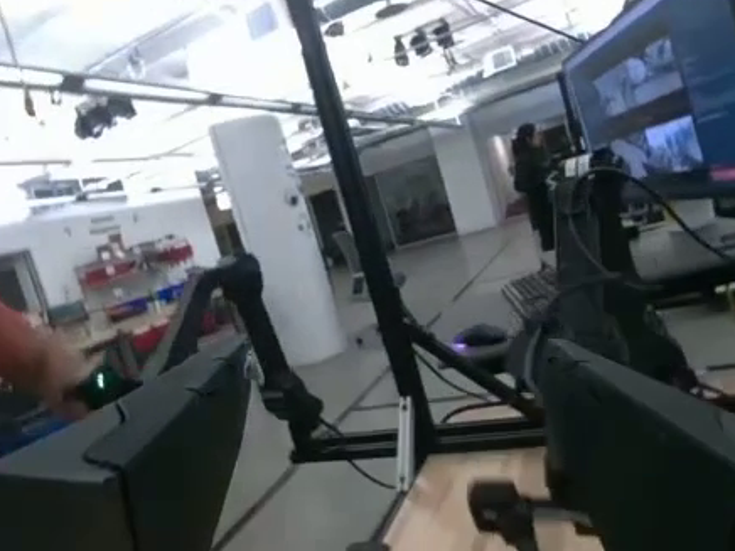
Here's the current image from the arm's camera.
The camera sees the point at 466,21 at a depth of 5.10 m.
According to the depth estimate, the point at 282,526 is 2.43 m from the camera.
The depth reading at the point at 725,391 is 0.84 m.
